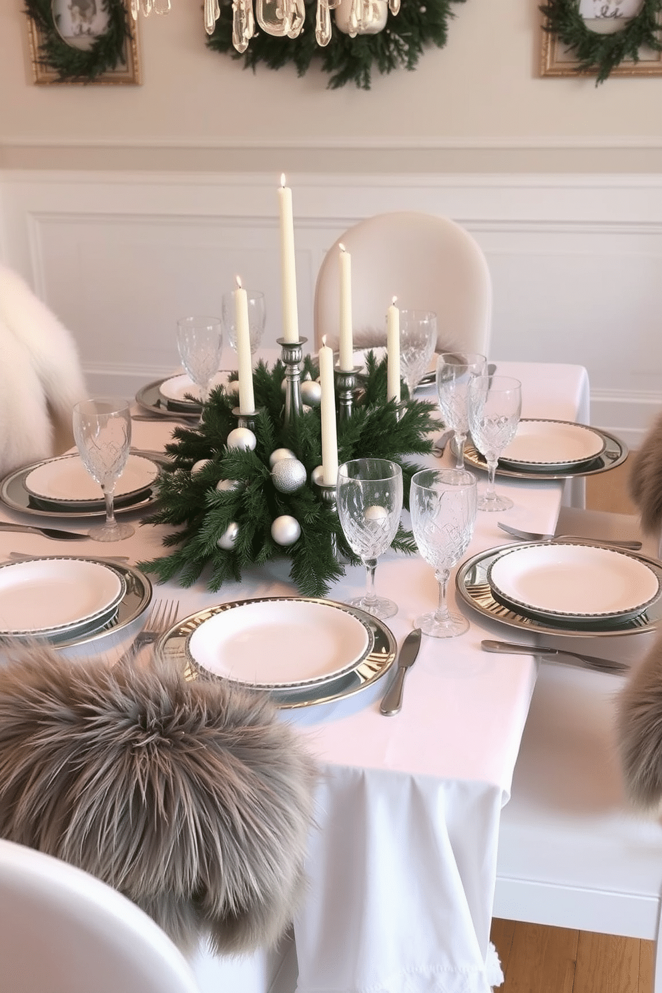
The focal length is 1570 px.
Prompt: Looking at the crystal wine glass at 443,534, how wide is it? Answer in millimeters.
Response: 80mm

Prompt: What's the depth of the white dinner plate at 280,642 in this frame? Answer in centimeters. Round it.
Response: 224cm

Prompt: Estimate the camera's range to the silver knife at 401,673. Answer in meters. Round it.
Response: 2.15m

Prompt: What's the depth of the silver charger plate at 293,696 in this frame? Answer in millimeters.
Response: 2101mm

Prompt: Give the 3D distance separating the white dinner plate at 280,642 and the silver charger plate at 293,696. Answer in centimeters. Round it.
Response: 15cm

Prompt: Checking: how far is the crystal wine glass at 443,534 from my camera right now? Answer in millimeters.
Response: 2250mm

